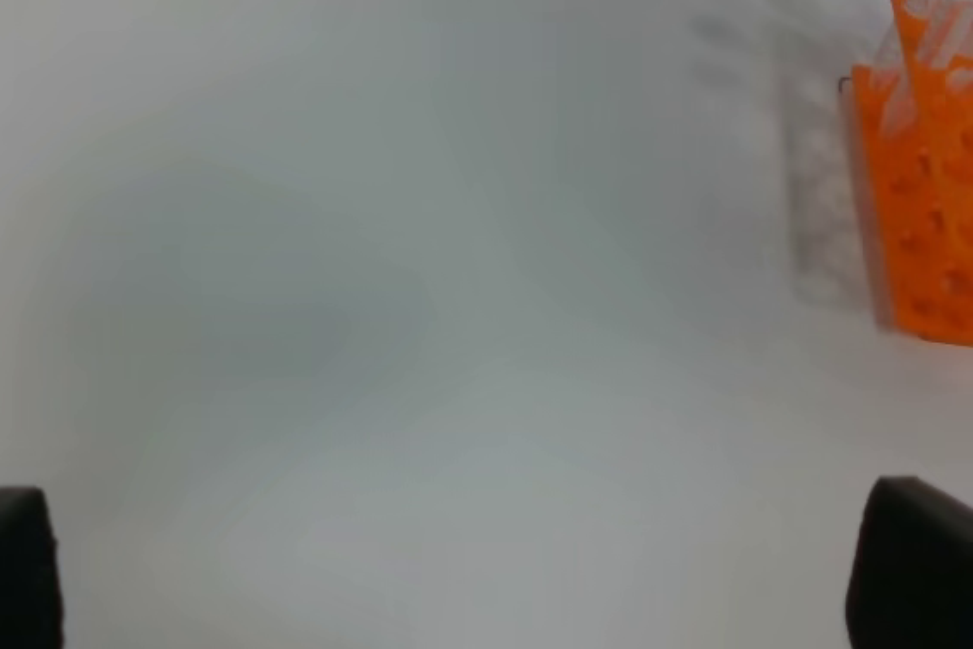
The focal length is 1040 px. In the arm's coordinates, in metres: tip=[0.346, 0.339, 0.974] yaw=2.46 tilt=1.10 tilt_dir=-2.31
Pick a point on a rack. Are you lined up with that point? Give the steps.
Rack: at (922, 226)
Where the gripper would land if lowered straight down: below the picture
Gap right in the picture ≈ 0.243 m
Gap up in the picture ≈ 0.268 m
Picture right, in the arm's axes = (cos(yaw), sin(yaw)) = (cos(2.46), sin(2.46)) = (-0.777, 0.630)
Picture up, in the arm's axes = (-sin(yaw), cos(yaw)) = (-0.630, -0.777)
Move = gap right × picture right + gap up × picture up = 0.243 × (-0.777, 0.630) + 0.268 × (-0.630, -0.777) = (-0.358, -0.055) m
Target = tip + move = (0.346, 0.339) + (-0.358, -0.055) = (-0.012, 0.284) m
Distance to move = √((-0.358)² + (-0.055)²) = 0.362 m
Lined up (within 0.02 m)? 0.362 ≥ 0.02, so no
